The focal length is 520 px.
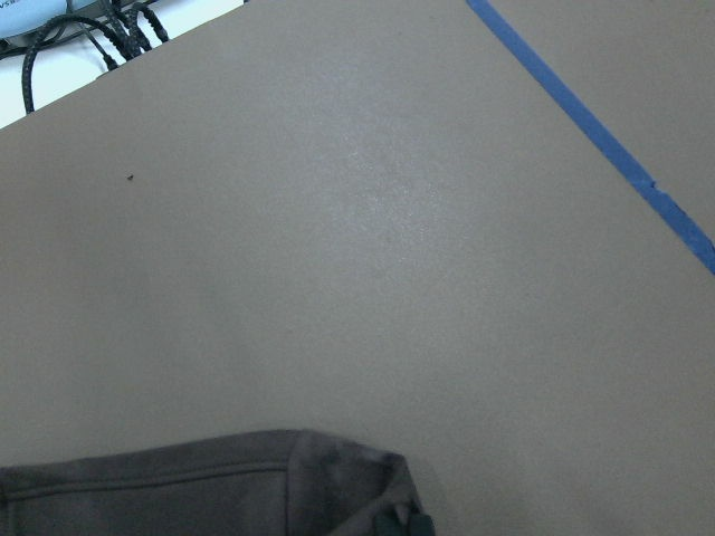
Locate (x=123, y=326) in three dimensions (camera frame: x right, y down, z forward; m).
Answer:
(-0.112, 0.029, 0.246)

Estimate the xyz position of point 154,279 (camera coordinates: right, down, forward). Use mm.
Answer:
(-100, 7, 253)

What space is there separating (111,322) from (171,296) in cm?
3.1

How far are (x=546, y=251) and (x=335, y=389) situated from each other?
4.41 inches

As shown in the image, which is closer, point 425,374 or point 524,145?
point 425,374

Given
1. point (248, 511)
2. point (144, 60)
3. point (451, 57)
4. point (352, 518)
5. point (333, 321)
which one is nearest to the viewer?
point (352, 518)

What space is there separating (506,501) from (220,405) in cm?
12.3

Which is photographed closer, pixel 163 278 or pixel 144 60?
pixel 163 278

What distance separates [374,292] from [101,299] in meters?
0.135

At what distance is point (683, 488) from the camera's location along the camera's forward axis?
191 millimetres

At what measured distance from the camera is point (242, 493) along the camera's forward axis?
209 mm

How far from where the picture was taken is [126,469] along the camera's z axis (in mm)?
219

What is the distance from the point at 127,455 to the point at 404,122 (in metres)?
0.205

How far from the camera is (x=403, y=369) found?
0.724 ft

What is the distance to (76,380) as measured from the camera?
0.239 m

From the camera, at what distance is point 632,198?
23.7cm

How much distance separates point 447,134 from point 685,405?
0.160 m

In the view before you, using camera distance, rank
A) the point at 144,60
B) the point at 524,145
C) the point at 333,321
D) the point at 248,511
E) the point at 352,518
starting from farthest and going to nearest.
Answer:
the point at 144,60, the point at 524,145, the point at 333,321, the point at 248,511, the point at 352,518

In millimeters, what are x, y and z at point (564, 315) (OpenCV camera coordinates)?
(88, 21, 221)

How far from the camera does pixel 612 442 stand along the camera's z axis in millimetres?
200

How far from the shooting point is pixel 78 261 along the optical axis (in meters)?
0.263

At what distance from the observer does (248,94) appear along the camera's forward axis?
0.291 metres

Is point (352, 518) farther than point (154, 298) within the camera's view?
No
